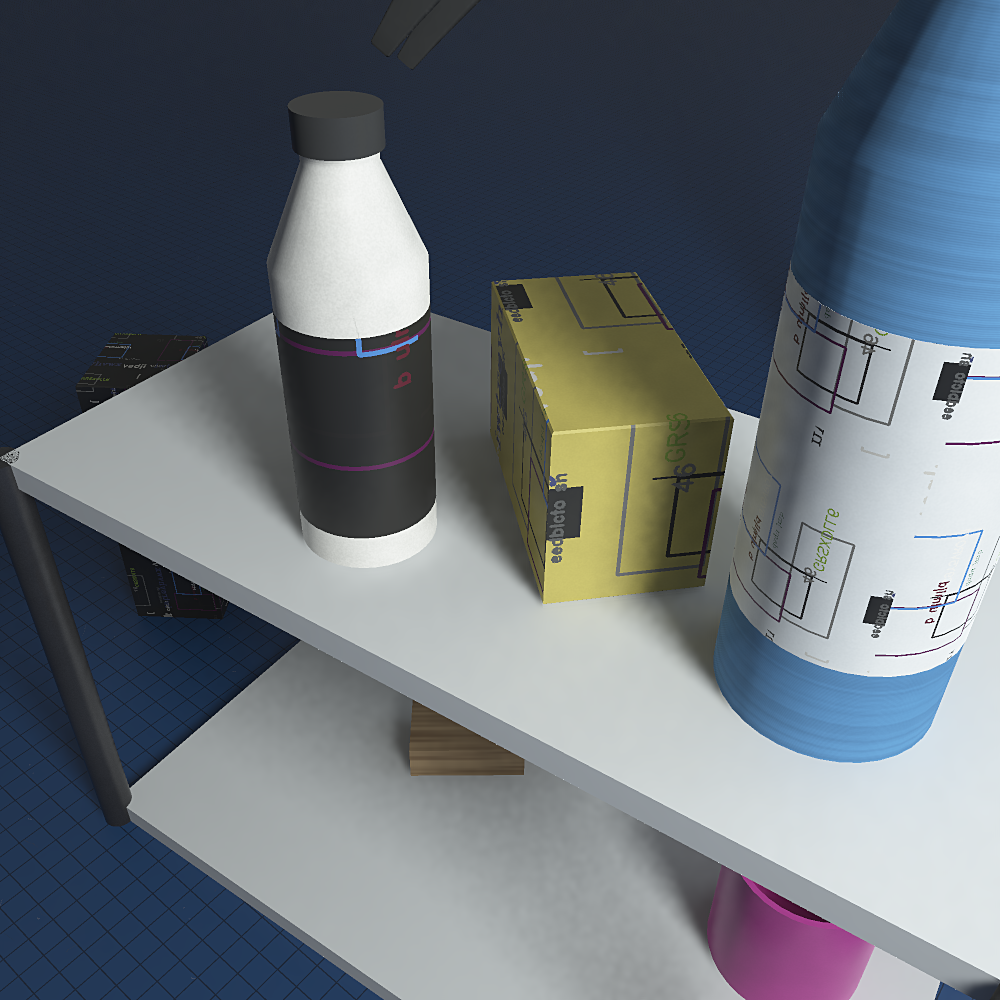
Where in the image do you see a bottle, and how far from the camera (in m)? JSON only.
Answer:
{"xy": [354, 340], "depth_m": 0.340}

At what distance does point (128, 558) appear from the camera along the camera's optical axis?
0.72m

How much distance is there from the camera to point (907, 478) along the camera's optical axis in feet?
0.85

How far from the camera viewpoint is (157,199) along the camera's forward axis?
142.0 centimetres

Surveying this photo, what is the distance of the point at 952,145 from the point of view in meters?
0.22

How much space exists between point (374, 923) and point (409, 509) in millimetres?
273

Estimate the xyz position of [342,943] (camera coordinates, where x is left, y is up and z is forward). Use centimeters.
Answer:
(8.3, -23.4, 53.6)

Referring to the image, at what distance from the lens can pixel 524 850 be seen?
582 millimetres

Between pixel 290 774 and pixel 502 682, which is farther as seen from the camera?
pixel 290 774

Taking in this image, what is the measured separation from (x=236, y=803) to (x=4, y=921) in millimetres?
134

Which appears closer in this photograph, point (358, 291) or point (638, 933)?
point (358, 291)

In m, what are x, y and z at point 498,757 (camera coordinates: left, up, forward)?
(0.001, -0.156, 0.614)

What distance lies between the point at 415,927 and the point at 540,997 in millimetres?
76

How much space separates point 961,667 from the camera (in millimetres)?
361

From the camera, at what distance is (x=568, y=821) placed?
1.962 ft

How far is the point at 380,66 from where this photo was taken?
2.00 m

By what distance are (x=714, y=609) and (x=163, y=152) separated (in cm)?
146.0

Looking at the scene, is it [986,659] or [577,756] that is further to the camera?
[986,659]
